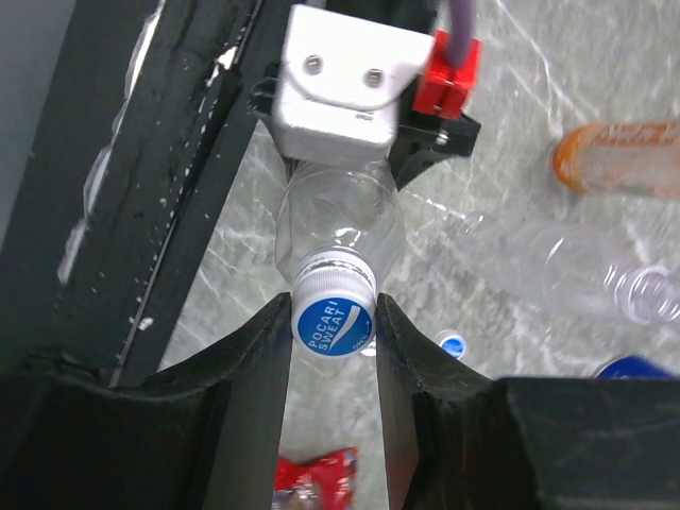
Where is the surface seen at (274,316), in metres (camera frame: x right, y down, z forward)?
(-0.021, 0.018, 0.118)

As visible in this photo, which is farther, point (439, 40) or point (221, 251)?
point (221, 251)

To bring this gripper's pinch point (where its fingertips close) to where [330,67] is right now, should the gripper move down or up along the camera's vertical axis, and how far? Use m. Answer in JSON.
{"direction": "up", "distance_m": 0.078}

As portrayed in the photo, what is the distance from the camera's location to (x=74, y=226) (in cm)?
34.4

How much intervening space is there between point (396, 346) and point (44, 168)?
14.10 inches

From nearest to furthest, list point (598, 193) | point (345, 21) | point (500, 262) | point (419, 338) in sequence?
point (419, 338), point (345, 21), point (500, 262), point (598, 193)

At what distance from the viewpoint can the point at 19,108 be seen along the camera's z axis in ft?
1.050

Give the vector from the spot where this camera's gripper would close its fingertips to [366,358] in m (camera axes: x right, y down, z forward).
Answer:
(0.024, 0.088, 0.272)

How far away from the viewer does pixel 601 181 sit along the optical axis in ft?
1.137

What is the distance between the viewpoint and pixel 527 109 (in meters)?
0.393

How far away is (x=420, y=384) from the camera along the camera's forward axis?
0.234ft

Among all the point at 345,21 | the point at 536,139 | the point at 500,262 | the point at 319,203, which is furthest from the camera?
the point at 536,139

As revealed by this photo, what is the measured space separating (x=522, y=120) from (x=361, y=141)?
31.6 cm

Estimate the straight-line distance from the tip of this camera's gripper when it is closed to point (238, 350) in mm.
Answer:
60

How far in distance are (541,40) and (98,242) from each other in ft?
1.423

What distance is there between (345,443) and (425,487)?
0.411 meters

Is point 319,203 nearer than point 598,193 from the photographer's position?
Yes

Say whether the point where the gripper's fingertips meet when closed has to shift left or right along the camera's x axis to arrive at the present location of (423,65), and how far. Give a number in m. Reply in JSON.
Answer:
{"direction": "right", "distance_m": 0.030}

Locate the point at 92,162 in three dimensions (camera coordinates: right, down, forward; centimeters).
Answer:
(-20.7, -7.3, 33.6)

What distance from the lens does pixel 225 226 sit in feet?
1.213

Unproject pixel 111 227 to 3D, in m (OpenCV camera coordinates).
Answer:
(-0.201, -0.021, 0.352)

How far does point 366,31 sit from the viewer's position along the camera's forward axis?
137 mm

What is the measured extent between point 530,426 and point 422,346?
0.208ft

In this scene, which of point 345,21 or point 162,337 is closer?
point 345,21

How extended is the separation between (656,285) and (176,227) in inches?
13.79

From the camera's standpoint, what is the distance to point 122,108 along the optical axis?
331mm

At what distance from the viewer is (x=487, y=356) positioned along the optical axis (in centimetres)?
44.5
